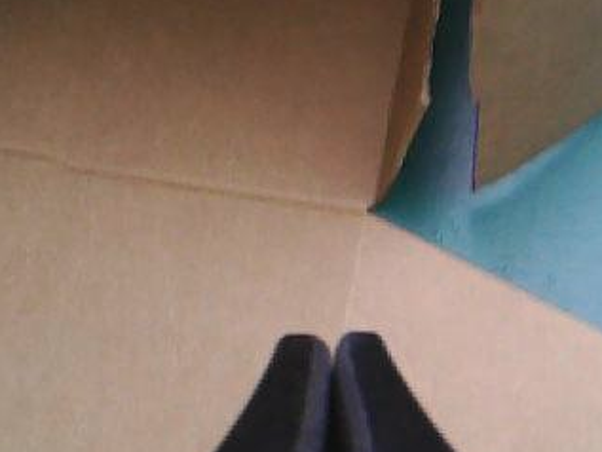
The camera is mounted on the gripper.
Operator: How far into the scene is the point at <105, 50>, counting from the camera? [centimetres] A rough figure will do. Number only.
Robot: 36
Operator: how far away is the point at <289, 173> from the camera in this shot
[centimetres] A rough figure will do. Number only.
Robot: 33
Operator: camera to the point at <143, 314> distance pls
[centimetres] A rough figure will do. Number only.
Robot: 33
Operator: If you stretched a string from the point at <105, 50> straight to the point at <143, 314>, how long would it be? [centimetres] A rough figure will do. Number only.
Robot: 10
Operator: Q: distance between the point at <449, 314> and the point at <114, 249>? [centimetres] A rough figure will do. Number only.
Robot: 12
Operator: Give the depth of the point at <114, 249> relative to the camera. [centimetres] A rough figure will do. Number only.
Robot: 33
